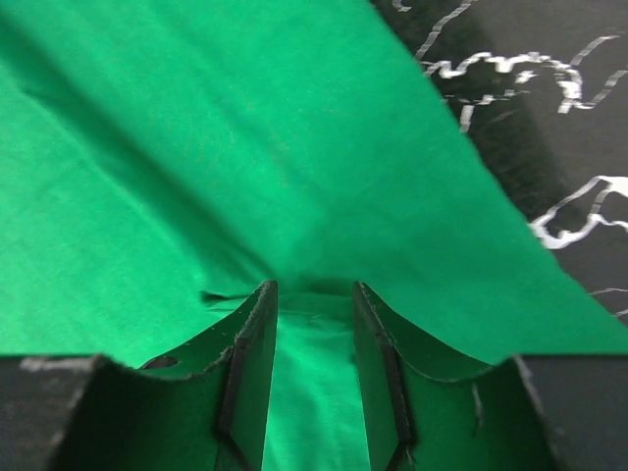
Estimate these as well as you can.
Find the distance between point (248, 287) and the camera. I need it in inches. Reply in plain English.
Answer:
The estimated depth of point (248, 287) from the camera is 6.4 in.
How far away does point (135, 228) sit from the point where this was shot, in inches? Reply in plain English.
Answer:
Point (135, 228) lies at roughly 6.9 in from the camera.
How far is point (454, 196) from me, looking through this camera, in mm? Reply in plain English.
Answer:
In camera coordinates, point (454, 196) has a depth of 139 mm.
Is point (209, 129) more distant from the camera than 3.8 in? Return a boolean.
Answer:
true
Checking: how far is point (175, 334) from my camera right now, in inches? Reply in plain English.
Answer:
Seen from the camera, point (175, 334) lies at a depth of 7.5 in.
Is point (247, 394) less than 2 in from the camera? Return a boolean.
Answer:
false
